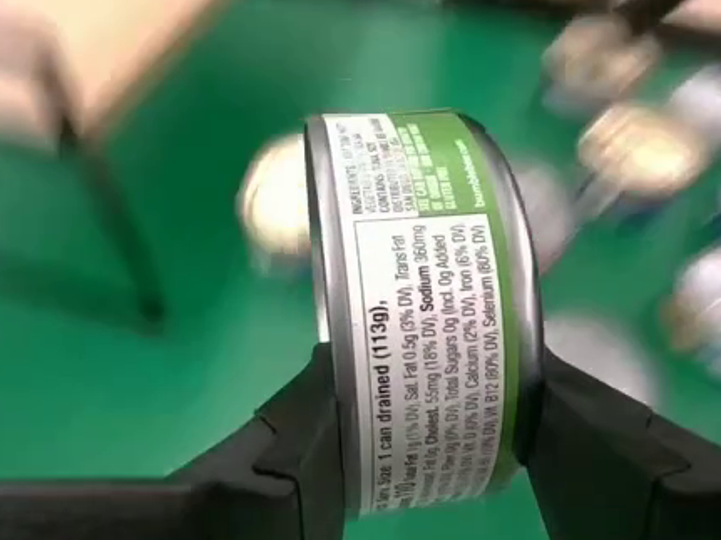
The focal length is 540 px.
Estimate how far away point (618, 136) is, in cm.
41.9
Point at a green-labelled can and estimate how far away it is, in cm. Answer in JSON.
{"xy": [424, 268], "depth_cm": 8.4}
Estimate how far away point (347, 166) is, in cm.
9.0
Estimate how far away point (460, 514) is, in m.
0.284
